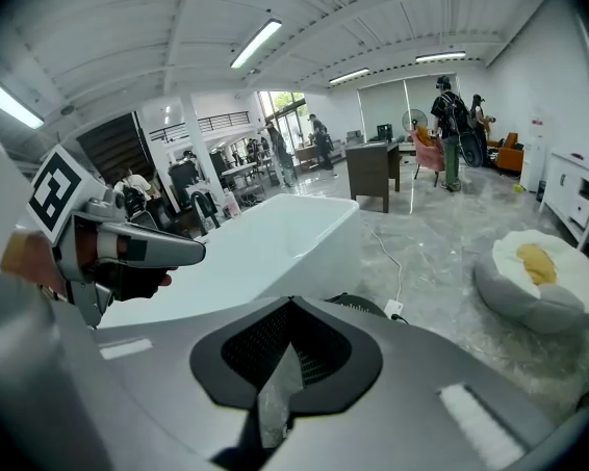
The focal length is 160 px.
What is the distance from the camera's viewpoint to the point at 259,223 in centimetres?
111.6

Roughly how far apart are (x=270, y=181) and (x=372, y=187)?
10.417ft

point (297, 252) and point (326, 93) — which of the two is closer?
point (297, 252)

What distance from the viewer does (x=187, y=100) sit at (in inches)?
80.55

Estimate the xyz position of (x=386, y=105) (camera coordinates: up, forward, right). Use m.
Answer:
(4.025, 3.587, 2.933)

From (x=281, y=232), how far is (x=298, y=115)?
17.797ft

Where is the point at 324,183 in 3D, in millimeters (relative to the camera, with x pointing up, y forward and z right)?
(1093, 3178, 629)

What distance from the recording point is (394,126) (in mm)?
3859

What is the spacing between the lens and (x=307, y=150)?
166.78 inches

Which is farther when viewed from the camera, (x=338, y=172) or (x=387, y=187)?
(x=338, y=172)

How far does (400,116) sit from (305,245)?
17.877ft

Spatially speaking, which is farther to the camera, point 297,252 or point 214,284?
point 297,252

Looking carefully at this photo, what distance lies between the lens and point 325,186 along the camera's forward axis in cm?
299.0

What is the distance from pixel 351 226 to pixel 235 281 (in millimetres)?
828

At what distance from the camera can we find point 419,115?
2.97m

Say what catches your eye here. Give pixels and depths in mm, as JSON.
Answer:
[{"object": "bathtub", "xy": [273, 241], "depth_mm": 1202}]

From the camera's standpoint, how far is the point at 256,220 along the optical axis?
1.10m

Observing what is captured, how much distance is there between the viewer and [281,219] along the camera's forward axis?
48.25 inches
